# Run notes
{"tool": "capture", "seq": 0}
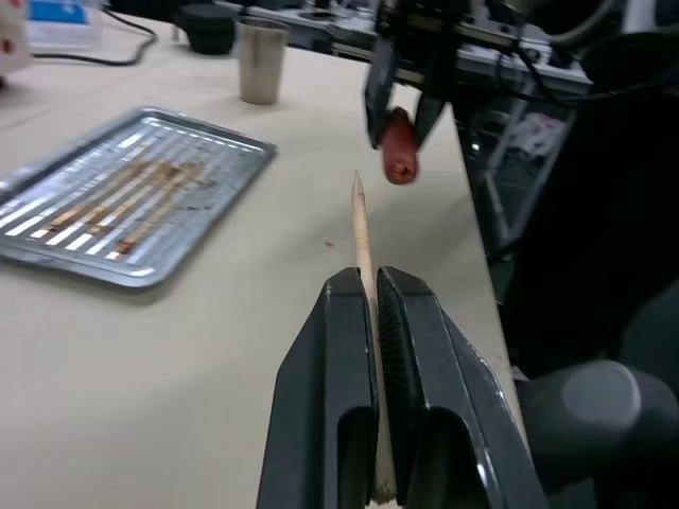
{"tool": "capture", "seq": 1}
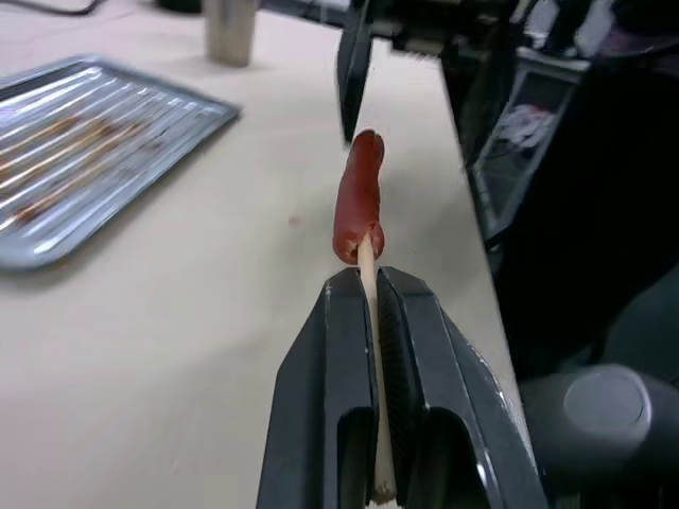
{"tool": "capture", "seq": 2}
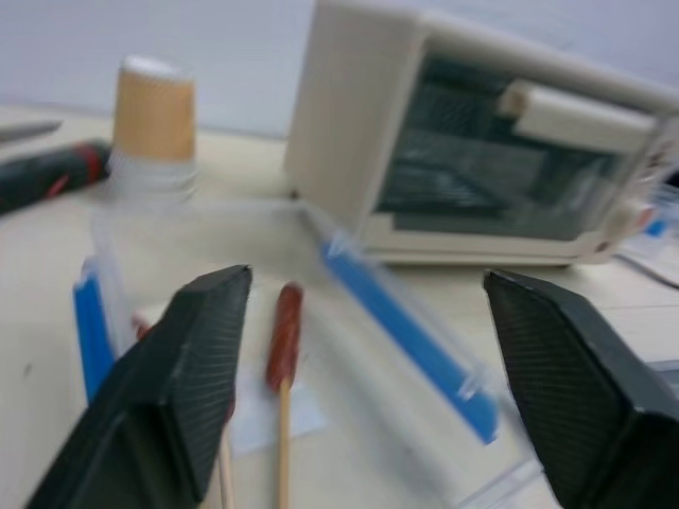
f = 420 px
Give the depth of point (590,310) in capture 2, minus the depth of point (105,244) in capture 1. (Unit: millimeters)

-132 mm.

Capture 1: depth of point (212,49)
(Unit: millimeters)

452 mm.

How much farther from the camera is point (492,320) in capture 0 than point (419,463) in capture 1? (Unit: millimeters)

209 mm.

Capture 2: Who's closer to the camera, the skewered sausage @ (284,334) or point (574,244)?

The skewered sausage @ (284,334).

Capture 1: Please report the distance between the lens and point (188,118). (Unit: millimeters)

321 mm.

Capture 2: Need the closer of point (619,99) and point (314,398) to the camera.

Point (314,398).

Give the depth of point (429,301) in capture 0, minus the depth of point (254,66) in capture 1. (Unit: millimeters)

-396 mm.

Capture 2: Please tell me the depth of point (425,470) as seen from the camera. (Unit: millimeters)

192 mm.

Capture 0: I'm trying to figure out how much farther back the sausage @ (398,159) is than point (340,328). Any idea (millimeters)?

144 mm.

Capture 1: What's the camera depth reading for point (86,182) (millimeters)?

230 mm.

